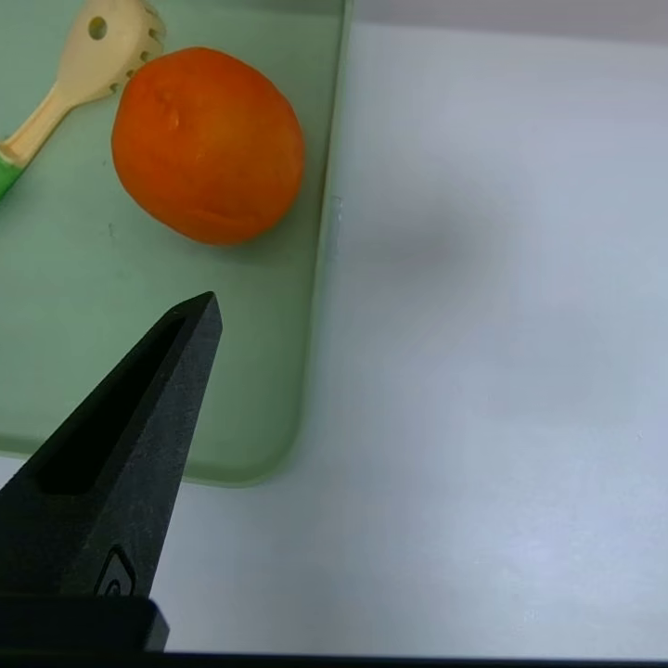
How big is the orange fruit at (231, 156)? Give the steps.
Actual size ≈ 7.3 cm
Opposite edges: (121, 102), (298, 190)
Size in pixels = √((298 − 121)² + (190 − 102)²) = 198 px
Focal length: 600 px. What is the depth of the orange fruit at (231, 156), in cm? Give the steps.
Distance = focal length × actual size / size in pixels = 600 × 7.3 / 198 = 22.1 cm
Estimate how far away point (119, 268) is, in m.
0.293
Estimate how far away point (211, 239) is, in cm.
25.1
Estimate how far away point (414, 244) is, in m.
0.286
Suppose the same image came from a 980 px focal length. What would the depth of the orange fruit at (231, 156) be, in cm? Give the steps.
Distance = focal length × actual size / size in pixels = 980 × 7.3 / 198 = 36.1 cm
